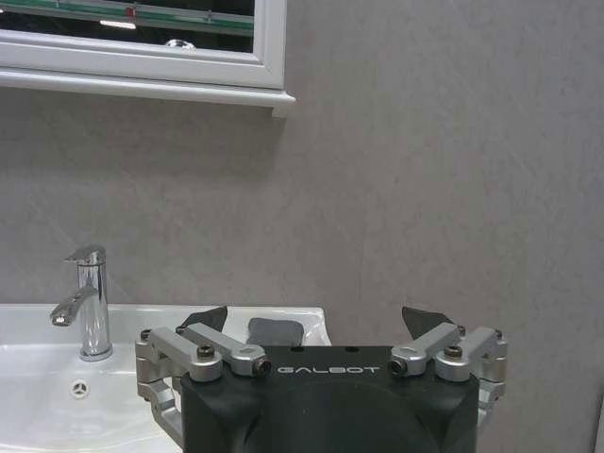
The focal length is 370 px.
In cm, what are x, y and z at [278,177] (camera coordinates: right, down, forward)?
(-3.6, -9.7, 69.8)

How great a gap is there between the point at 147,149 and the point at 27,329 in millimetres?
385

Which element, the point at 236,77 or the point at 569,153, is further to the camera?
the point at 569,153

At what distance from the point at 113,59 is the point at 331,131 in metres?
0.378

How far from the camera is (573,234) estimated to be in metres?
0.791

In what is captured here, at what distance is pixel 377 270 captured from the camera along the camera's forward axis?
2.456ft

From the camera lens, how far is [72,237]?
0.663 meters

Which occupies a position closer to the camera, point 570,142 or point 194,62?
point 194,62

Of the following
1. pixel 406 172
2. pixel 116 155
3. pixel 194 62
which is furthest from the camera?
pixel 406 172

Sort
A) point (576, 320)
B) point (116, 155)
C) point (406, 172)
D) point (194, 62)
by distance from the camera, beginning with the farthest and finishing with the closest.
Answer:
point (576, 320), point (406, 172), point (116, 155), point (194, 62)

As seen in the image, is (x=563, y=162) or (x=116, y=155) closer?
(x=116, y=155)

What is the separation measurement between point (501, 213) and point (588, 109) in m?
0.281

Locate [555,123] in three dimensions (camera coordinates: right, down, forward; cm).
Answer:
(53.3, -22.0, 75.3)

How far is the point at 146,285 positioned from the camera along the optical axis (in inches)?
27.25

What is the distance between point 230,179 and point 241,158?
0.147ft

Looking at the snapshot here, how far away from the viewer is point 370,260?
2.441 feet

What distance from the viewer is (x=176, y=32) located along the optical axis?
58.1 centimetres

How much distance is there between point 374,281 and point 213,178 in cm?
37.7

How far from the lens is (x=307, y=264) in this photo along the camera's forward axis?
728mm

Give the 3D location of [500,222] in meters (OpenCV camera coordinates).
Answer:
(0.426, -0.014, 0.767)

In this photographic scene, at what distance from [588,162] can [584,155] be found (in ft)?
0.062

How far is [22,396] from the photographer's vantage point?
562 millimetres

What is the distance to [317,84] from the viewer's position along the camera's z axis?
26.94 inches
